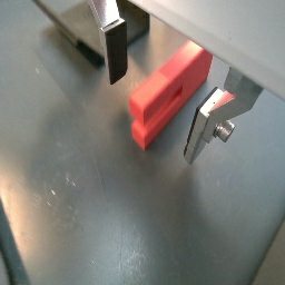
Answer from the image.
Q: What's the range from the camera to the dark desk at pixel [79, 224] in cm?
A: approximately 13.1 centimeters
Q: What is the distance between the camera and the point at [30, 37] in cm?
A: approximately 25.1 centimeters
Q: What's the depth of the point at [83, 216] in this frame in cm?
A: approximately 13.4 centimeters
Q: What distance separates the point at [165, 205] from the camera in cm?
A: approximately 13.4 centimeters
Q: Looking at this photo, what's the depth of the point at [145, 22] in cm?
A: approximately 23.2 centimeters
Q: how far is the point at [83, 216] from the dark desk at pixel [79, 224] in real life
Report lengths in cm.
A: approximately 0.5 centimeters
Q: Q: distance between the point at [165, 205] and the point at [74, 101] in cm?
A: approximately 12.7 centimeters
